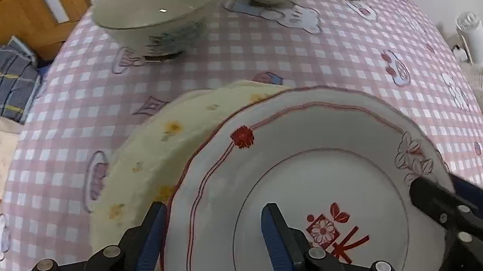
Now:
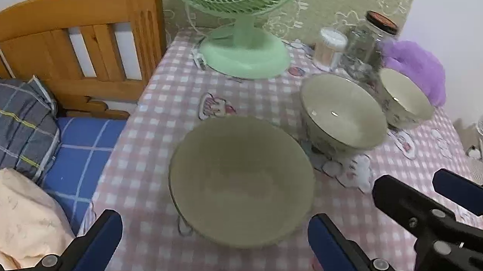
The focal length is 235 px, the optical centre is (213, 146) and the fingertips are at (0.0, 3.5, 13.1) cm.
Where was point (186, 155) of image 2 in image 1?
[109, 0]
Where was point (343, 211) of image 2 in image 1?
[286, 43]
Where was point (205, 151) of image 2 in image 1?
out of view
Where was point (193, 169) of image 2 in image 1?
[116, 7]
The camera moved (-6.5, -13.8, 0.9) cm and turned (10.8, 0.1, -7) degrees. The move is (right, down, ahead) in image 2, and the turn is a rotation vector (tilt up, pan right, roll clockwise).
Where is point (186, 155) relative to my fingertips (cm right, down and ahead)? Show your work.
In image 1: (109, 0)
Lens distortion: too large to triangulate
Depth by eye ≈ 21.0 cm
Right of the camera = (x − centre x) × depth ÷ focal length = (186 − 213) × 21.0 ÷ 235 = -2.4 cm
Down from the camera = (y − centre y) × depth ÷ focal length = (155 − 146) × 21.0 ÷ 235 = 0.8 cm
Offset = (right, down, depth) − fingertips = (-2.4, 0.8, 21.0) − (0.0, 3.5, 13.1) = (-2.4, -2.7, 7.9) cm
Is that point where the fingertips would close? no
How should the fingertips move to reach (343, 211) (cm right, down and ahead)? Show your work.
In image 1: (286, 43)
Lens distortion: too large to triangulate
Depth by eye ≈ 24.8 cm
Right of the camera ≈ 15.9 cm
Down from the camera ≈ 7.9 cm
Offset = (right, down, depth) − fingertips = (15.9, 7.9, 24.8) − (0.0, 3.5, 13.1) = (15.9, 4.4, 11.7) cm
Is that point where the fingertips would close? no
